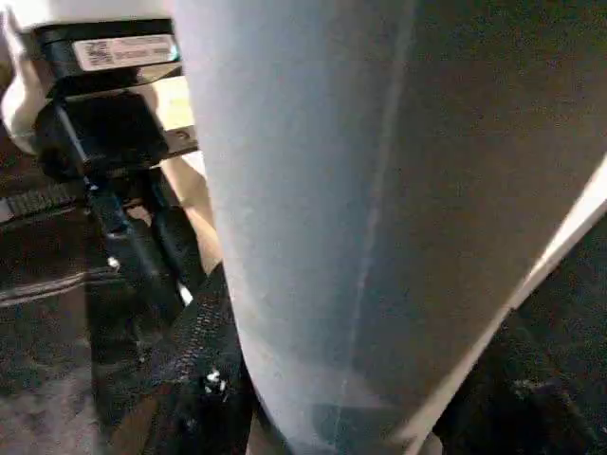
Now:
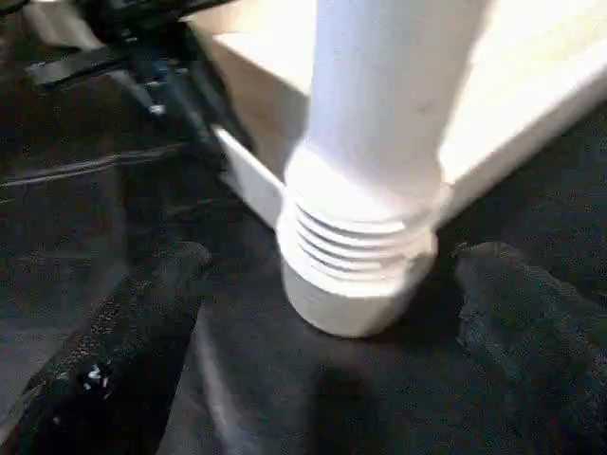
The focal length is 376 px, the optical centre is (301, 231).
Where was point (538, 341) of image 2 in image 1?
on the gripper
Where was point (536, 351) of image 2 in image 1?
on the gripper
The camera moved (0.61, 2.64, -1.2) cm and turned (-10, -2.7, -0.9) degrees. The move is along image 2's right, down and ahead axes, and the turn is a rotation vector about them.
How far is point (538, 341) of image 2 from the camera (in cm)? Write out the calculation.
Match in image 1: it moves with the camera, so can't triangulate
Depth ~ 8.0 cm
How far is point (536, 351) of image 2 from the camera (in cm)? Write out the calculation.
Match in image 1: it moves with the camera, so can't triangulate
Depth ~ 8.1 cm
